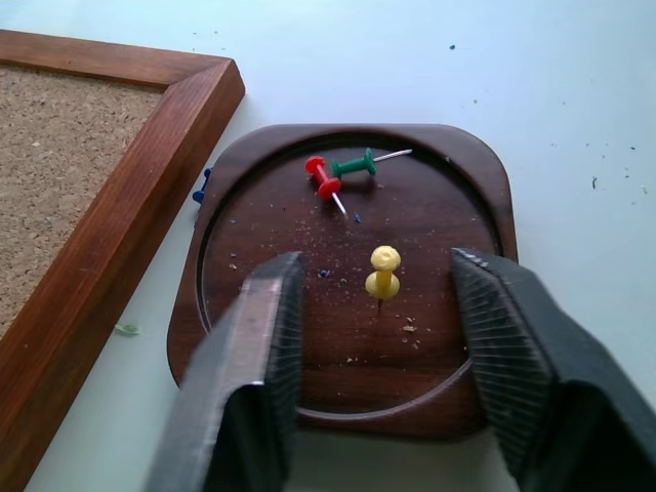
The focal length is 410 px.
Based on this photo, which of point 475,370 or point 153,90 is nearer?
point 475,370

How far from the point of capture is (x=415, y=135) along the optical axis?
123 millimetres

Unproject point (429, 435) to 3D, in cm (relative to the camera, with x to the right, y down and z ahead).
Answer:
(2.3, 4.1, 8.6)

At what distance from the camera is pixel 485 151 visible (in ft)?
0.388

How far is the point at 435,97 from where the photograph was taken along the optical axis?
0.144 meters

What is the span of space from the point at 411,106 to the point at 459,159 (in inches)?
1.45

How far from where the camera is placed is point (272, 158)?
5.08 inches

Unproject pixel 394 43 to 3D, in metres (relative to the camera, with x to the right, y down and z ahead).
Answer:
(0.028, -0.079, 0.156)

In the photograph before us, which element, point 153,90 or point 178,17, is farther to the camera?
point 178,17

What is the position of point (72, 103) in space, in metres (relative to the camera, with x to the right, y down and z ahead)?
(-0.095, -0.054, 0.151)

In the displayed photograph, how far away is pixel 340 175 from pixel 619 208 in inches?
3.25

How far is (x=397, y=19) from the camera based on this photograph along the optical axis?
161 millimetres

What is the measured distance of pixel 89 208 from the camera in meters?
0.123

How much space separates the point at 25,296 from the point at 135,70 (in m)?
0.092

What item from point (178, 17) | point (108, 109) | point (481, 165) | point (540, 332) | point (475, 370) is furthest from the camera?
point (178, 17)

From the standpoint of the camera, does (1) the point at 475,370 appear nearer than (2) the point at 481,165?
Yes

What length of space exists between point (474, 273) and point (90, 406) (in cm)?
10.6

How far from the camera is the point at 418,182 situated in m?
0.120

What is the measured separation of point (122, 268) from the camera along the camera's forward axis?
0.119 meters

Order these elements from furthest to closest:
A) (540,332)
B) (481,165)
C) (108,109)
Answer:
1. (108,109)
2. (481,165)
3. (540,332)

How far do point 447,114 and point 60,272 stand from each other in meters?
0.132

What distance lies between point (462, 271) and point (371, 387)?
0.118 ft

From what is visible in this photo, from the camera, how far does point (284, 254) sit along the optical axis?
106 mm
